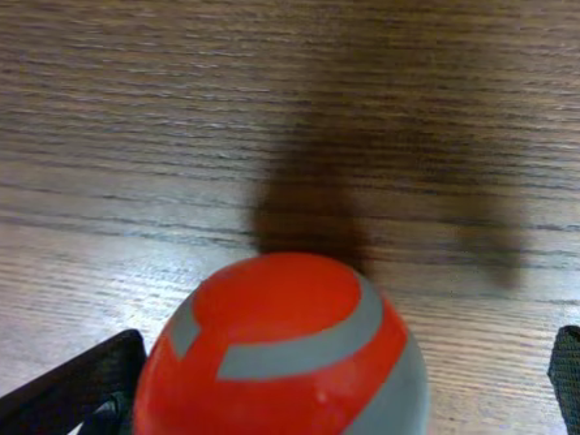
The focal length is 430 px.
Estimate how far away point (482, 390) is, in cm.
12.4
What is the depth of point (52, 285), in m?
0.134
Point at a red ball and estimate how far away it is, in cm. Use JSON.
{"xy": [288, 357], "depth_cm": 7.2}
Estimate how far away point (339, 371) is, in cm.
7.4
